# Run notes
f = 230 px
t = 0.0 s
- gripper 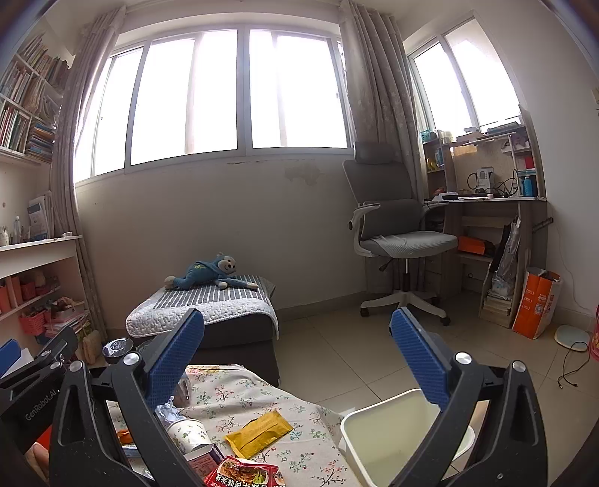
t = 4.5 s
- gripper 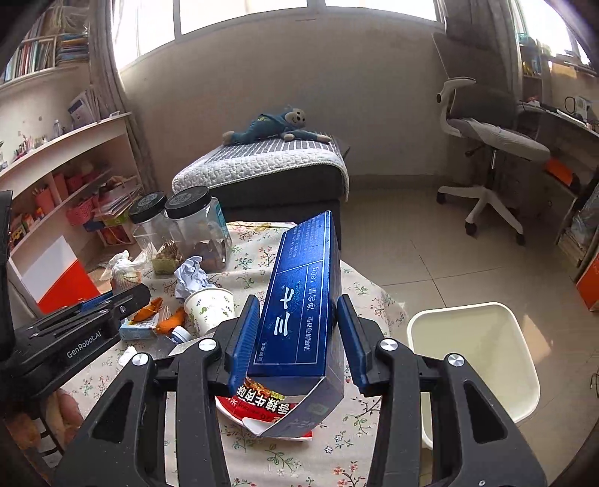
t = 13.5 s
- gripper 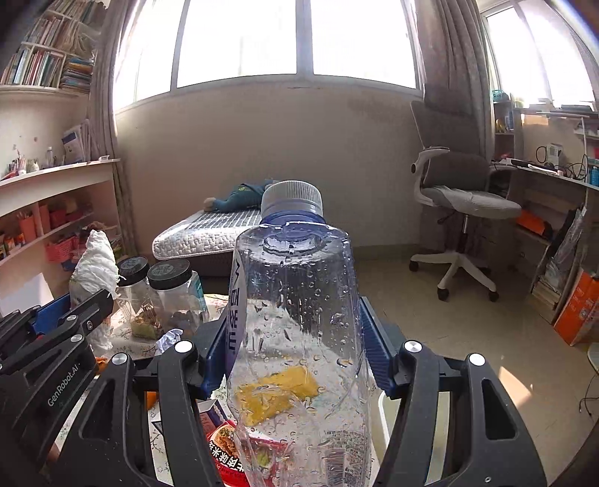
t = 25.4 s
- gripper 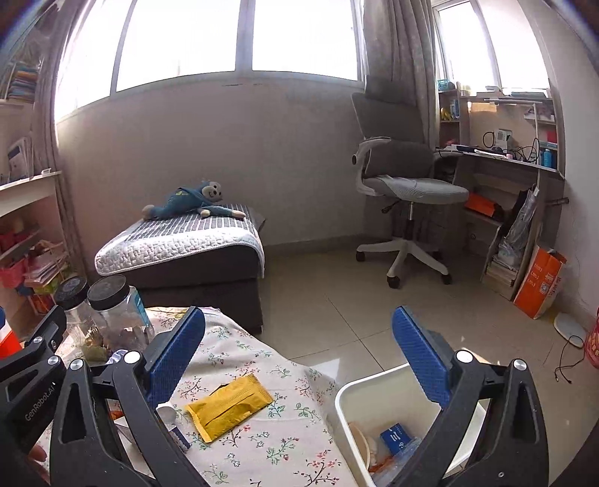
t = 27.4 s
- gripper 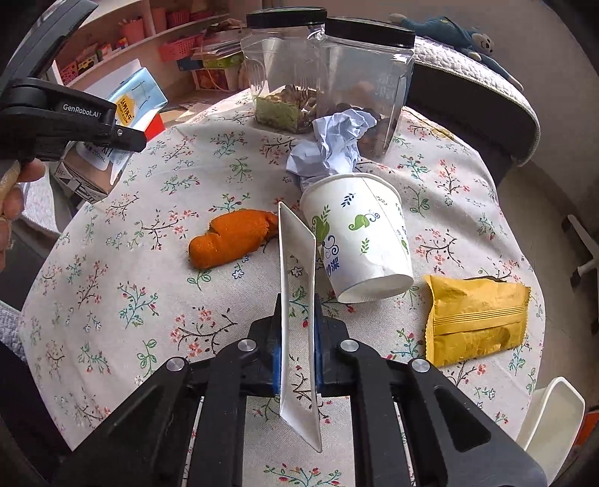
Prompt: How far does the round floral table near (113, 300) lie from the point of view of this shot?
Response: The camera is 165 mm from the round floral table near (113, 300).

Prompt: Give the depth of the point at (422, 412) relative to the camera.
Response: It's about 47 mm away.

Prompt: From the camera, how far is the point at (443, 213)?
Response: I'd say 206 mm.

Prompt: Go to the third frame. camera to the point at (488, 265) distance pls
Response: I'd estimate 1084 mm.

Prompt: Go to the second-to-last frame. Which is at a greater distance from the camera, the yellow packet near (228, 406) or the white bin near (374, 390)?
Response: The white bin is further.

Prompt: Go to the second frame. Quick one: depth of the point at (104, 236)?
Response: About 1082 mm.

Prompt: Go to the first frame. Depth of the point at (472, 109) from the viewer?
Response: Looks like 1146 mm.

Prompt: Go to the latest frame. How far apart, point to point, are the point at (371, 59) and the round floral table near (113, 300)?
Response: Roughly 332 mm.

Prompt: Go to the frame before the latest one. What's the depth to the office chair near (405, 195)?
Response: Looks like 866 mm.

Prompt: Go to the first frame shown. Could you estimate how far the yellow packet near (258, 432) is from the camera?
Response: Roughly 325 mm from the viewpoint.

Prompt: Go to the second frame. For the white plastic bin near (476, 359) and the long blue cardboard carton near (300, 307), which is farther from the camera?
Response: The white plastic bin.

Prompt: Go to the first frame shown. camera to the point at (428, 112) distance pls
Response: The camera is 1596 mm from the point at (428, 112).

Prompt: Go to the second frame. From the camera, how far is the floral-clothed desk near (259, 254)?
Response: Roughly 462 mm from the viewpoint.

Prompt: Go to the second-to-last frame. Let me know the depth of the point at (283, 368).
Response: I'd say 358 mm.

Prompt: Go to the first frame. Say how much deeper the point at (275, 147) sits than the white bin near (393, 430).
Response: That's about 938 mm.

